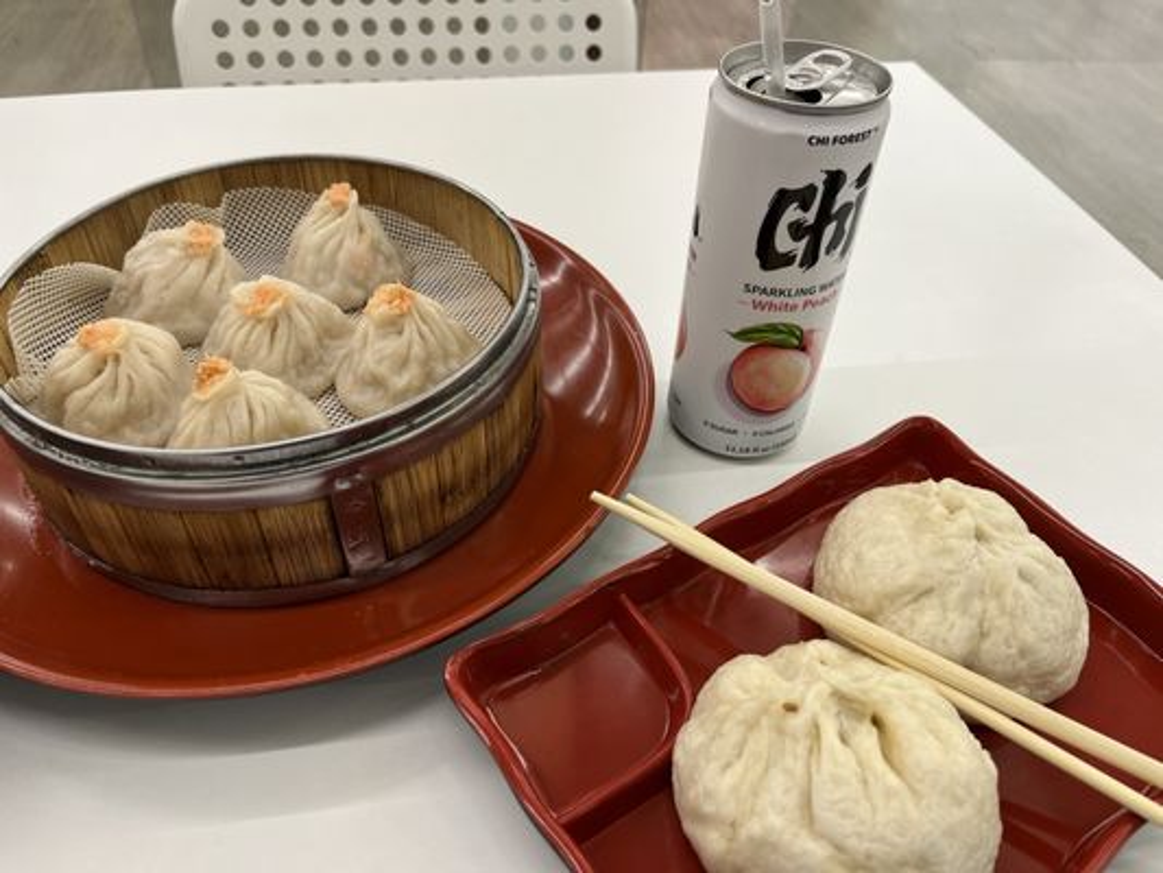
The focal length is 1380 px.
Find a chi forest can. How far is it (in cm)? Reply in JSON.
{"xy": [773, 241], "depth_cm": 46.1}
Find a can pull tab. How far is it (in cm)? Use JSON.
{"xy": [817, 70], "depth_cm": 45.6}
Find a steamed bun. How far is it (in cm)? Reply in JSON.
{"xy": [958, 581], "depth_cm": 42.8}
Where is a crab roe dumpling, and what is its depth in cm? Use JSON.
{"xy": [241, 409], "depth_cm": 45.0}
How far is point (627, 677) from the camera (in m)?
0.437
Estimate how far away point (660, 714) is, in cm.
42.8
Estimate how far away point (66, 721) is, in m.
0.432
